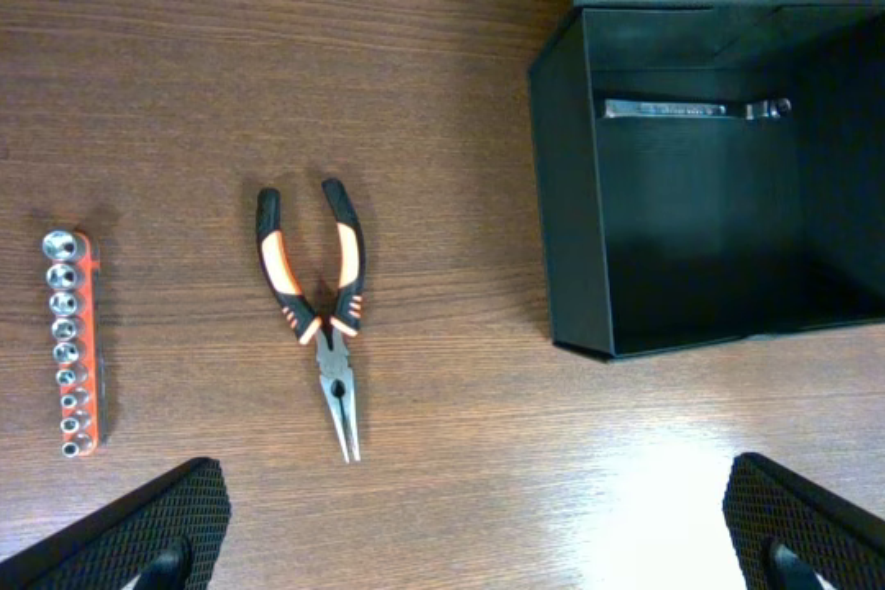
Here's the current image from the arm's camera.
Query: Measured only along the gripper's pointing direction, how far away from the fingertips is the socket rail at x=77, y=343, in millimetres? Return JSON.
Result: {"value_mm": 169}
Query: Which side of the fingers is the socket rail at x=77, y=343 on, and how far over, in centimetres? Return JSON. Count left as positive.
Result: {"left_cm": 21.3}
